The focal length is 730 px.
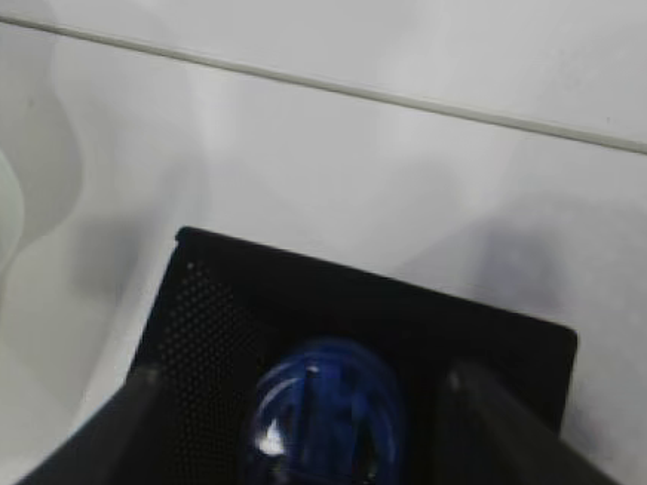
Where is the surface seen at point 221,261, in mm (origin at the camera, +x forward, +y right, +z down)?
(134, -19, 4)

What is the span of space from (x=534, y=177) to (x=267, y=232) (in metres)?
0.09

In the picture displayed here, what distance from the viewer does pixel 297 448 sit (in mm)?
127

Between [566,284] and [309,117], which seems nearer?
[566,284]

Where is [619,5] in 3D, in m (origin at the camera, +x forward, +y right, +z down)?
(0.259, 0.104, -0.084)

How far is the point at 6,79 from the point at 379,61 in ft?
0.47

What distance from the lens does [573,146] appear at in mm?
245

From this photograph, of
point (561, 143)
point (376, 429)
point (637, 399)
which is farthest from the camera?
point (561, 143)

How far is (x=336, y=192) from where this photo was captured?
249mm

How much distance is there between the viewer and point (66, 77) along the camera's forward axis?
0.902ft

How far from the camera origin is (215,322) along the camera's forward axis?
0.14 m

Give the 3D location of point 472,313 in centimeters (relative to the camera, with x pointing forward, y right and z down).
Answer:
(12.4, 2.5, 1.2)

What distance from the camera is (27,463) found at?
0.23 metres

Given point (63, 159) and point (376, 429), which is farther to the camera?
point (63, 159)

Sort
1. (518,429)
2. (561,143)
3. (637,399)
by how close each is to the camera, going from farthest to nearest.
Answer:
1. (561,143)
2. (637,399)
3. (518,429)

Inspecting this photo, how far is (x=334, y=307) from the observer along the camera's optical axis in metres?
0.13

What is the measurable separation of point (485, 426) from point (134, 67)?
8.65 inches

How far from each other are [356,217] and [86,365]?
102mm

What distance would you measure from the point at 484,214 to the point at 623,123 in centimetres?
5.6

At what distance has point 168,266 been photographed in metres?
0.13

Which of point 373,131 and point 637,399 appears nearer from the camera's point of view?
point 637,399

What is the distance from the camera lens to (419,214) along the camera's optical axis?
244 millimetres

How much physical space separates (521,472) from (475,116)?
0.18m
